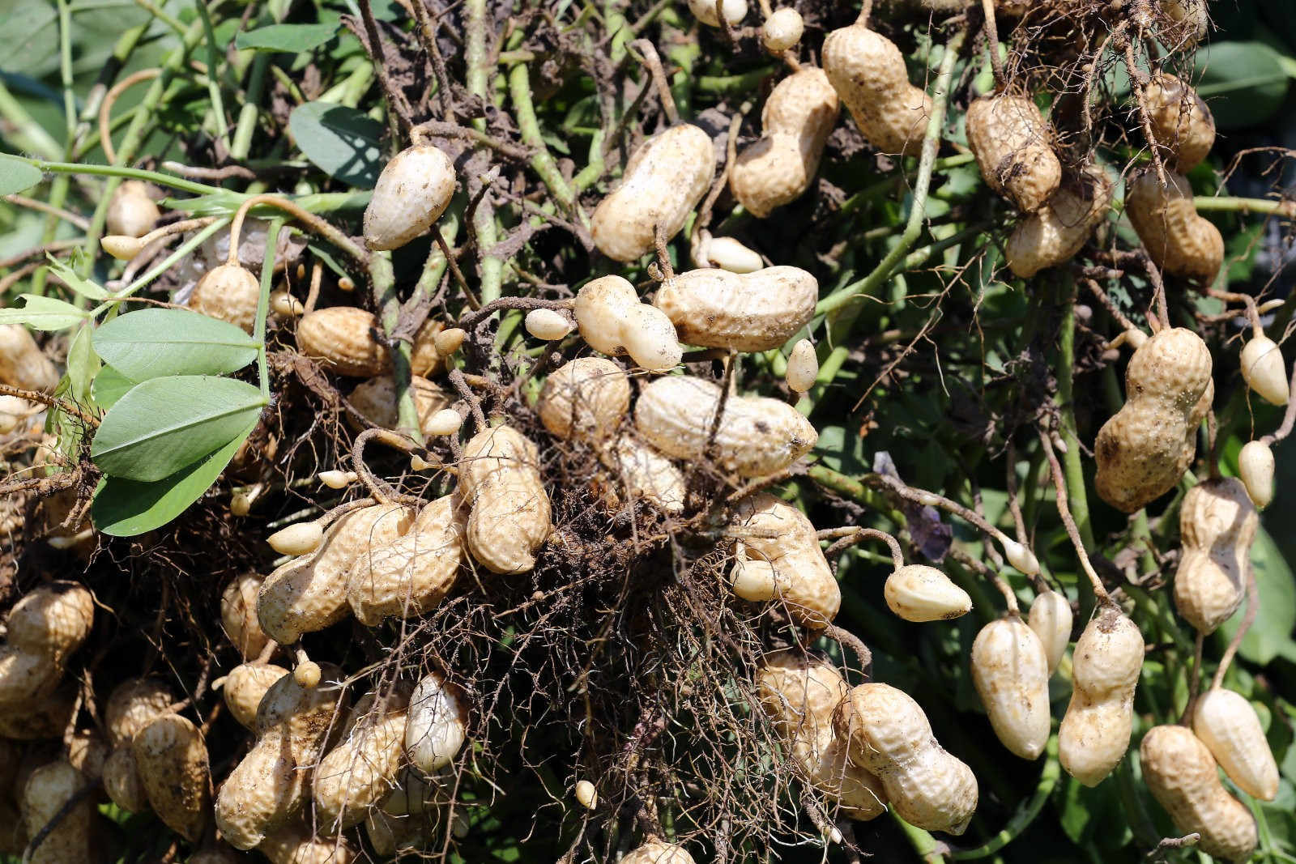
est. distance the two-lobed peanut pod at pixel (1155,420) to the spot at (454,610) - 15.9 cm
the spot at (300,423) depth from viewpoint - 37.2 cm
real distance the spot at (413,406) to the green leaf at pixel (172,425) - 5.5 cm
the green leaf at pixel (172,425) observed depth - 32.3 cm
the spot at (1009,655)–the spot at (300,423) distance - 16.8 cm
